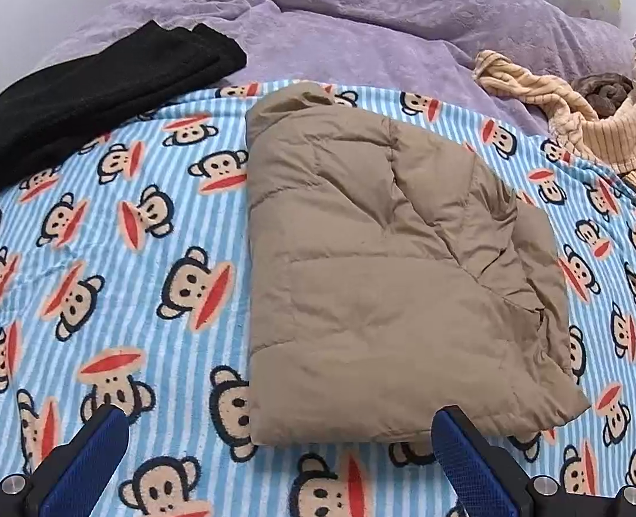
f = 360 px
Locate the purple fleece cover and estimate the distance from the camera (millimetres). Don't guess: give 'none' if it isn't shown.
(363, 13), 787 mm
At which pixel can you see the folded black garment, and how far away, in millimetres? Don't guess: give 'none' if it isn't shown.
(98, 101), 435 mm
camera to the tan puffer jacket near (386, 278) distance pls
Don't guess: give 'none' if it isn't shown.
About 256 mm.
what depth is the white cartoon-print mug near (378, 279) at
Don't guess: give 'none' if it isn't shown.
none
